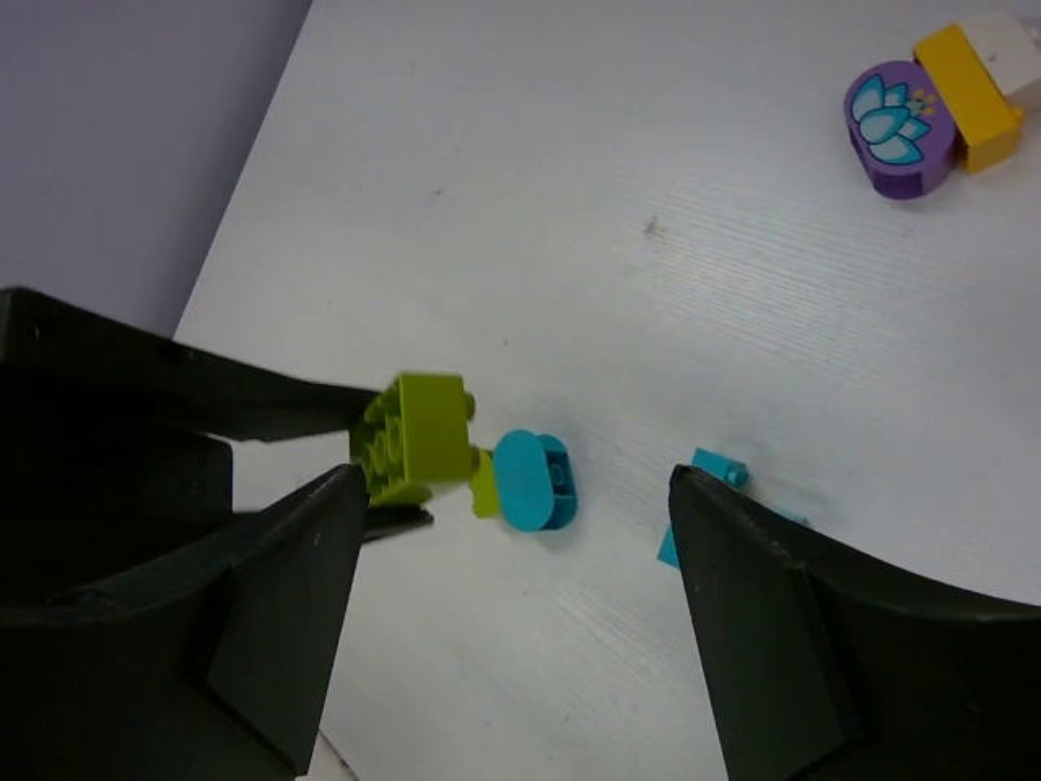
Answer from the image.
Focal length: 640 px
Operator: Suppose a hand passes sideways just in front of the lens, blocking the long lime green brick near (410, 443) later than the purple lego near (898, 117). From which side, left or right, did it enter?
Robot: right
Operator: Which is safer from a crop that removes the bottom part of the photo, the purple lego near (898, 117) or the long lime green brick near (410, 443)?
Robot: the purple lego
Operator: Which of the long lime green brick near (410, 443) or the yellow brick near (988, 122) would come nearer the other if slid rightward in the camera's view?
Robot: the long lime green brick
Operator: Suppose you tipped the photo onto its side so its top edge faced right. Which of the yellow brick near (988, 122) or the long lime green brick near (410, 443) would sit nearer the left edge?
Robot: the long lime green brick
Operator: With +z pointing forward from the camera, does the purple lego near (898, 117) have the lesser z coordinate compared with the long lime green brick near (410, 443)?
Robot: no
